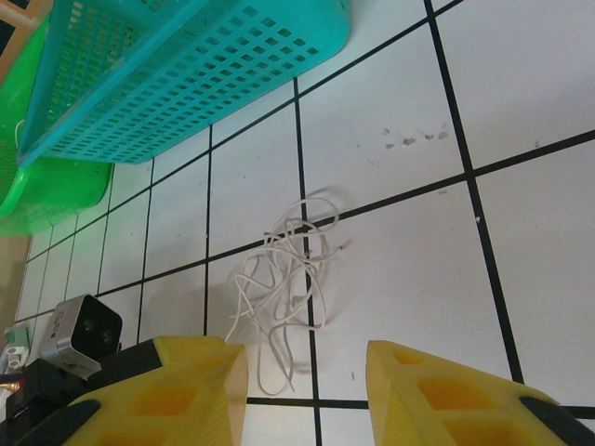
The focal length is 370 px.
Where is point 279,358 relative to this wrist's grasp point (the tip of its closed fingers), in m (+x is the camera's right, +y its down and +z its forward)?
(-0.013, 0.044, 0.127)

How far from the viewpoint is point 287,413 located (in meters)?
0.21

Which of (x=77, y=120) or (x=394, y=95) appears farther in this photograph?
(x=77, y=120)

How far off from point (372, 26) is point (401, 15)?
0.02 m

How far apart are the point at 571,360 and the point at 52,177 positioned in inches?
18.20

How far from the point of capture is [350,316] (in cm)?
19.6

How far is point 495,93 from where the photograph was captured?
17.2 cm

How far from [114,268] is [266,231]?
0.752 feet

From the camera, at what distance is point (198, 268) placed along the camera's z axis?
0.968ft

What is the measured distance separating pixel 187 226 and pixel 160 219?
50 millimetres

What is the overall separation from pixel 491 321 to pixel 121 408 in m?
0.14

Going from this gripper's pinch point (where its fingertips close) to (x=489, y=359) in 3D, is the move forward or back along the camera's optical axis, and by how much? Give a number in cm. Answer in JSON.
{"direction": "forward", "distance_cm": 5.6}

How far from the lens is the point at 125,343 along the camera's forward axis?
13.52 inches

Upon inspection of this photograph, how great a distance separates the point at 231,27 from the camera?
0.20 m

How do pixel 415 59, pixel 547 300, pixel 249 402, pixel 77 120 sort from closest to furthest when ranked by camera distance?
pixel 547 300 < pixel 415 59 < pixel 249 402 < pixel 77 120

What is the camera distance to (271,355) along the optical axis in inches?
8.88

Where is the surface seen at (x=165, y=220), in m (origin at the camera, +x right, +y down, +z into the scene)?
(-0.125, -0.006, 0.347)

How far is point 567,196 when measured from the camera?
0.14 meters

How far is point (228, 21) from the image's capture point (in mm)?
195

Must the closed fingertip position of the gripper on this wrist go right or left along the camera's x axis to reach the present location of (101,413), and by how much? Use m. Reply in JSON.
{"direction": "left", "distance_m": 0.035}

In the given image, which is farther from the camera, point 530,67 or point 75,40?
point 75,40

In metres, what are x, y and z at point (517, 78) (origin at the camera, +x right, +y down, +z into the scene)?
(0.101, -0.068, 0.167)

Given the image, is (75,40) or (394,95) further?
(75,40)

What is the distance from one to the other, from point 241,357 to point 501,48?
0.18 m

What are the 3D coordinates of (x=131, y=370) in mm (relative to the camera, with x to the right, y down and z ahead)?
(-88, 76, 194)

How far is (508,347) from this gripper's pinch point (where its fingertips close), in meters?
0.10

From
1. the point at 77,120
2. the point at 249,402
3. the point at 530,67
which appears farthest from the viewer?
the point at 77,120
